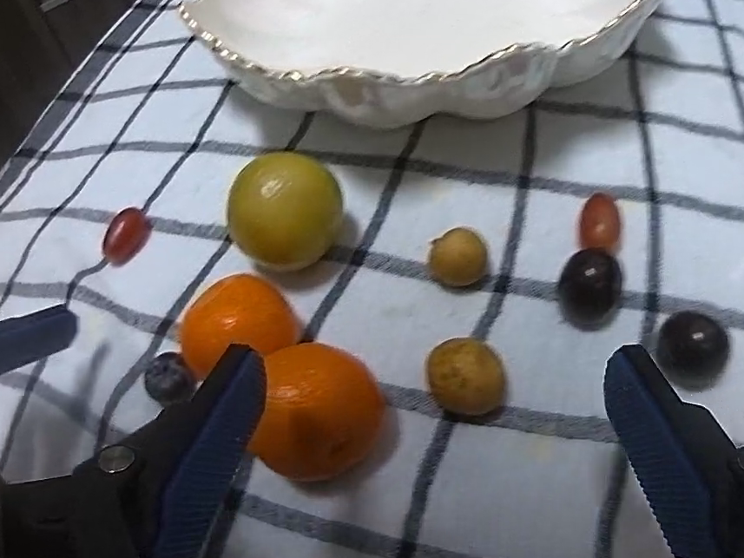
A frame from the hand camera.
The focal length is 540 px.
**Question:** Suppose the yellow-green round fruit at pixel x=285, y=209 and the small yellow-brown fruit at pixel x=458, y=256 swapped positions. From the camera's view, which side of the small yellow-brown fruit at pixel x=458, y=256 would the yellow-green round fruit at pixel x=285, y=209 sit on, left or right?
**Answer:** right

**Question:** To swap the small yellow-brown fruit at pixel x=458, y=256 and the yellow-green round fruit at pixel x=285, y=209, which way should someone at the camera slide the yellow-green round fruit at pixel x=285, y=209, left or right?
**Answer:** right

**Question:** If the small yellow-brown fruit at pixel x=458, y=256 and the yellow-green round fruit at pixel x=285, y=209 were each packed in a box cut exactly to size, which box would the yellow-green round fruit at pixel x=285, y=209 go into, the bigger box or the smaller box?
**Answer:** the bigger box

